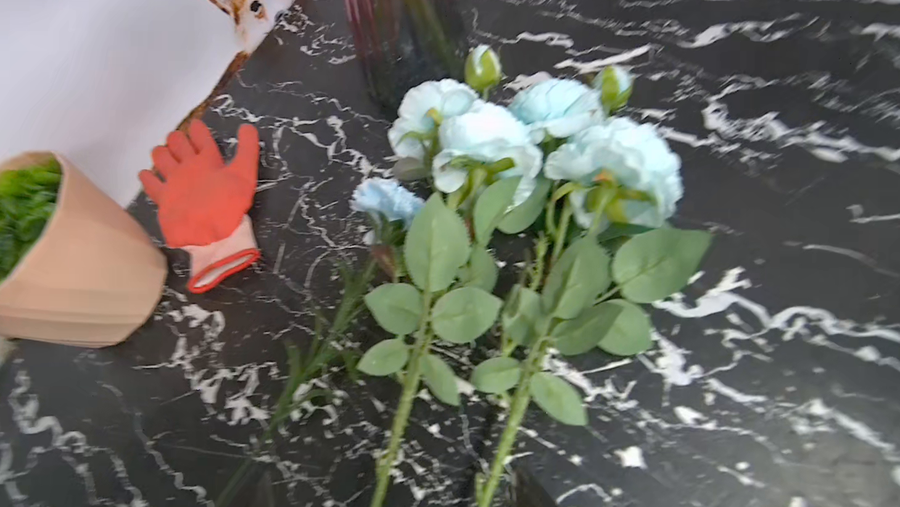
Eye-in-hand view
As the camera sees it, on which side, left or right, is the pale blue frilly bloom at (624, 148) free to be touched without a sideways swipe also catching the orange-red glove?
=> right
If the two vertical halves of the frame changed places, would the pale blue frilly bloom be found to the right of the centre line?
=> no
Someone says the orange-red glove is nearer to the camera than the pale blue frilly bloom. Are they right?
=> no
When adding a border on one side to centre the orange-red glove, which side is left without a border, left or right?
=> right
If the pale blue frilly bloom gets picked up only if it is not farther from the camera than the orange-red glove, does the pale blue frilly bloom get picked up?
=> yes
